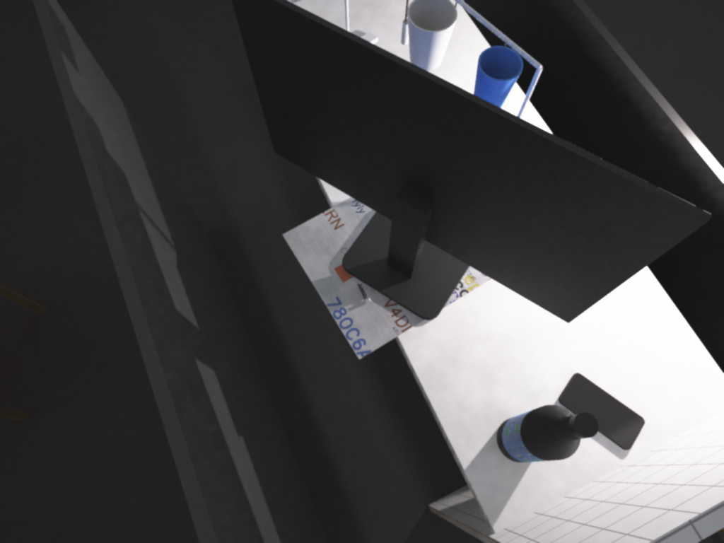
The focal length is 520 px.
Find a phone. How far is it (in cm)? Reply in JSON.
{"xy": [604, 409], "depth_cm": 92.2}
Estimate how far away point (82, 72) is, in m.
1.005
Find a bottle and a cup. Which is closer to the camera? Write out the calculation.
Bottle: at (544, 434), depth ~ 70.8 cm
Cup: at (430, 42), depth ~ 84.1 cm
Compare the depths: 70.8 < 84.1
Closer: bottle
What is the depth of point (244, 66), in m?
2.345
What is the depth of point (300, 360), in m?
1.857
